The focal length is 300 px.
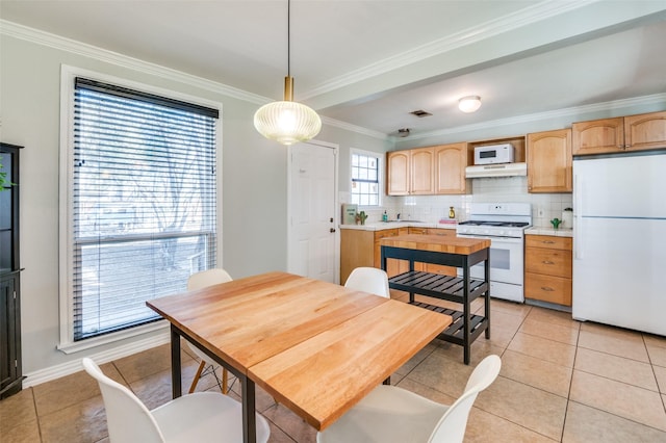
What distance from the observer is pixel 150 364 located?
240cm

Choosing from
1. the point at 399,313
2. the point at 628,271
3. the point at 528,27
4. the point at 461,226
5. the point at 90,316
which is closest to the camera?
the point at 399,313

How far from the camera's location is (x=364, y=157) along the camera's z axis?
4945mm

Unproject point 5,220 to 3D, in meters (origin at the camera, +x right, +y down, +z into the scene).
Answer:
(-2.13, 0.00, 1.94)

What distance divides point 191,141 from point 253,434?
2605mm

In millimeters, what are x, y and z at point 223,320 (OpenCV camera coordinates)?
(-484, 438, 1314)

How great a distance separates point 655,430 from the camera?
1.67 metres

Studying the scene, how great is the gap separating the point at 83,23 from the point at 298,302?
2.36 meters

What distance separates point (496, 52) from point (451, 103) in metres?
1.57

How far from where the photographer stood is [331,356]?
101 cm

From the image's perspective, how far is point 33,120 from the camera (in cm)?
210

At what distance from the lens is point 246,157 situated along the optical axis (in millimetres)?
3229

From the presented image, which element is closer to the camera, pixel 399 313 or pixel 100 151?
pixel 399 313

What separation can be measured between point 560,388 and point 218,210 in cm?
315

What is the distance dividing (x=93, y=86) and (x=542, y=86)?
4.10 m

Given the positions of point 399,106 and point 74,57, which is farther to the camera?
point 399,106

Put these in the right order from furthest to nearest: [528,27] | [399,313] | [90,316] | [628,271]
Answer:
[628,271] > [90,316] > [528,27] > [399,313]

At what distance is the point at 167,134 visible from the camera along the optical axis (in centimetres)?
270

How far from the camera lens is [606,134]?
320cm

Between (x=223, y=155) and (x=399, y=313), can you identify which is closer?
(x=399, y=313)

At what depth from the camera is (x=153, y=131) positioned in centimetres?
262

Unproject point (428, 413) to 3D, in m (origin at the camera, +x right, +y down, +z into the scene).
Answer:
(0.37, 0.74, 1.15)

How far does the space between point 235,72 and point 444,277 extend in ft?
9.11
